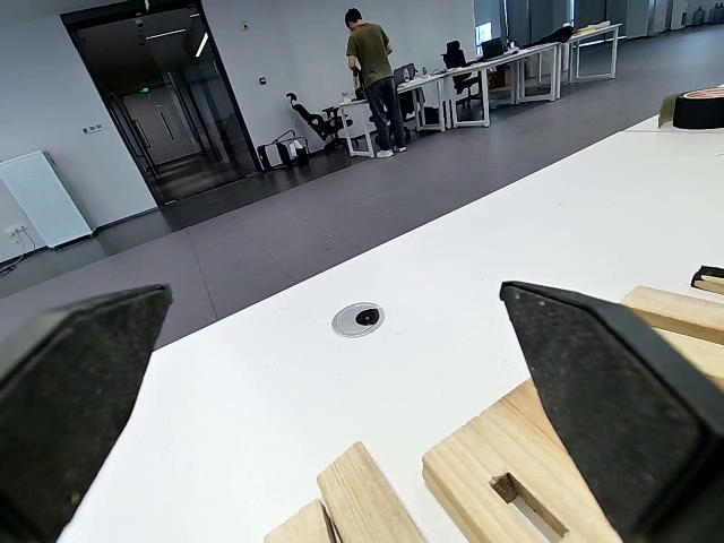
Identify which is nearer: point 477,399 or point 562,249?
point 477,399

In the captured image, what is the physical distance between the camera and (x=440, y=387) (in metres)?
0.287

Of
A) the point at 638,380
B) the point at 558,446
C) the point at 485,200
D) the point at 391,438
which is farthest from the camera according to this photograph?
the point at 485,200

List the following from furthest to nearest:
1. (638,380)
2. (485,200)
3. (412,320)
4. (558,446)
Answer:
1. (485,200)
2. (412,320)
3. (558,446)
4. (638,380)

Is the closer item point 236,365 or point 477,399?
point 477,399

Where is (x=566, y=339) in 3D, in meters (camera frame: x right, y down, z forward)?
(0.042, 0.011, 0.070)

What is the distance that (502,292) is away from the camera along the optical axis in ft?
0.314

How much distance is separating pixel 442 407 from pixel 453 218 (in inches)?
15.02

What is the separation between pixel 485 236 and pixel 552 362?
45.1cm

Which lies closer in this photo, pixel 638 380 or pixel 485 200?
pixel 638 380

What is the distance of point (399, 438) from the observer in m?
0.256

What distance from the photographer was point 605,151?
26.19 inches

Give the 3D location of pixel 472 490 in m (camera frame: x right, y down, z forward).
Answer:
(0.061, 0.110, 0.183)

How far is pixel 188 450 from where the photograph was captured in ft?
0.973

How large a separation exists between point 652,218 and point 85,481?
563 millimetres

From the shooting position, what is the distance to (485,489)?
0.181m

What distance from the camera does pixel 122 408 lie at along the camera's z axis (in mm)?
76

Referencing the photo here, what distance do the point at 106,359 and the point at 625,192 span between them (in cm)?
62.9

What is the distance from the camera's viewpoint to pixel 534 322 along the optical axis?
82mm

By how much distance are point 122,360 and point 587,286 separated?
1.294 feet

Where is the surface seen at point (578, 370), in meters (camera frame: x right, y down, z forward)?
(0.043, 0.017, 0.067)

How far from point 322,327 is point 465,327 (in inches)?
6.36

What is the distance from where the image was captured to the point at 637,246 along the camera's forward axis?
0.386 m
